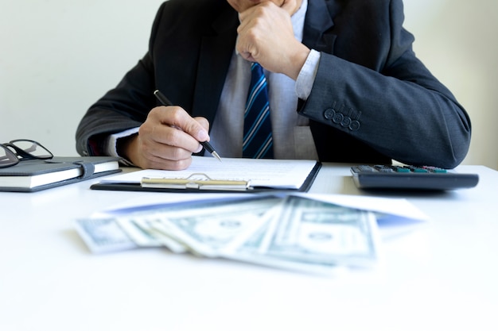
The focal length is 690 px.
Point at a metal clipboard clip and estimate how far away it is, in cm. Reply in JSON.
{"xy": [196, 183], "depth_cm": 67.5}
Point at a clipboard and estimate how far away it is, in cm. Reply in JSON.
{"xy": [201, 184], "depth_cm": 67.3}
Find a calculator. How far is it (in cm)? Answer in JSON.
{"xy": [410, 178], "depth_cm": 64.3}
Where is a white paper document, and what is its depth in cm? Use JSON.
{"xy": [234, 172], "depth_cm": 75.8}
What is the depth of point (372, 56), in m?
1.02
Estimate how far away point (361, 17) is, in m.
1.05
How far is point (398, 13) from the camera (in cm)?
102.8
